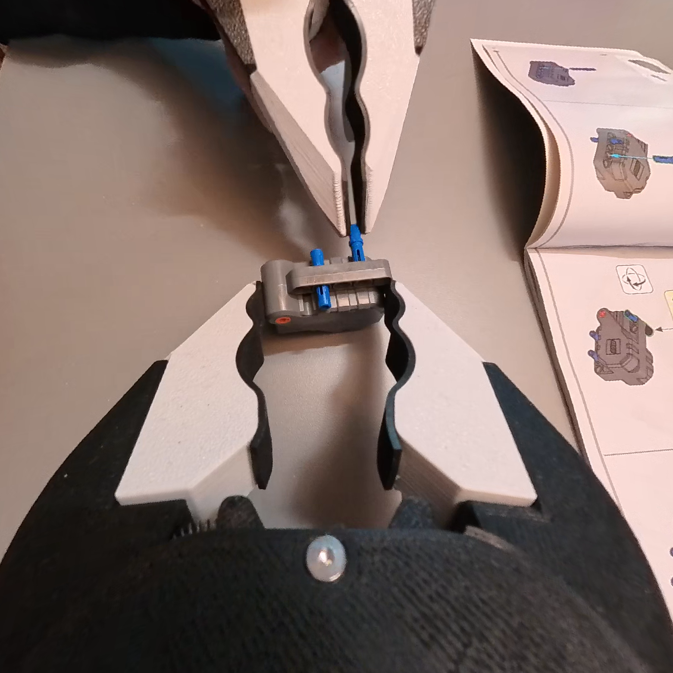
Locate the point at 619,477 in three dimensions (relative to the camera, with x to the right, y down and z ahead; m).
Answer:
(0.118, 0.058, 0.155)

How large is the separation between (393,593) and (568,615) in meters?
0.022

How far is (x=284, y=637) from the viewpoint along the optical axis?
0.045 metres

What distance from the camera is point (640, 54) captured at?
0.814ft

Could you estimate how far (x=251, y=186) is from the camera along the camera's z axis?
0.184 m

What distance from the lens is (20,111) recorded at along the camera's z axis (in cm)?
18.4

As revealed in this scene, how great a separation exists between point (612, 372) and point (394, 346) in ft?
0.422

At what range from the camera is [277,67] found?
113mm

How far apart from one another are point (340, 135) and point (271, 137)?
4.1 cm

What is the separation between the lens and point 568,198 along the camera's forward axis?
16.0 cm

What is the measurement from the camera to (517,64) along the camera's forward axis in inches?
8.60

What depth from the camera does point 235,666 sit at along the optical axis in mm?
42

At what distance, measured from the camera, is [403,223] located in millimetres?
186

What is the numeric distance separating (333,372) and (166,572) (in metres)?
0.112

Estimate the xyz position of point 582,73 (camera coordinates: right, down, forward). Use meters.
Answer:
(0.154, -0.167, 0.214)

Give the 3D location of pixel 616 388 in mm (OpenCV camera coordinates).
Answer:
(128, 23, 167)
